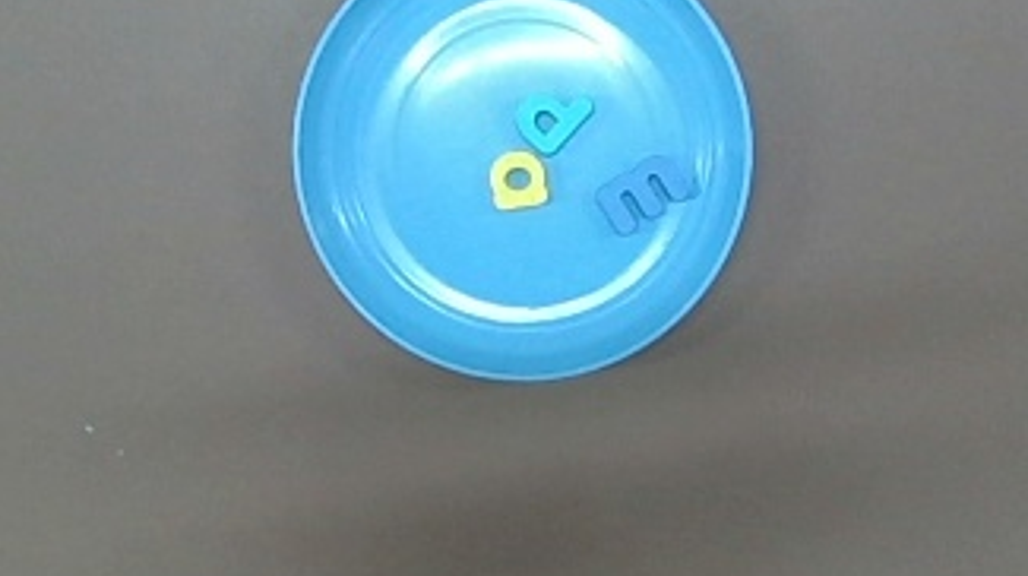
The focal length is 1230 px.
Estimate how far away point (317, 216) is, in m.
0.535
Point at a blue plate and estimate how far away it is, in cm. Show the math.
Location: (523, 121)
Edges: (295, 150), (751, 150)
Size in pixels = 751 − 295 = 456 px
Real size ≈ 19.7 cm
Depth = focal length × real size / size in pixels = 1230 × 19.7 / 456 = 53.1 cm
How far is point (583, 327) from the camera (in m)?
0.548
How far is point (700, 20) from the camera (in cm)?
51.5
